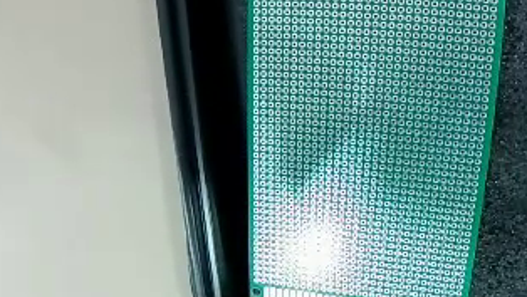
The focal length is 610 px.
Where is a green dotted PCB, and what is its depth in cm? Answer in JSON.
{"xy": [373, 141], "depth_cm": 19.6}
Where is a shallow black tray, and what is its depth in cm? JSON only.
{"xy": [192, 145], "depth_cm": 19.3}
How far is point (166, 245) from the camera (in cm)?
24.1
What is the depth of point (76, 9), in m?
0.21
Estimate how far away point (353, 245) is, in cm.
21.2
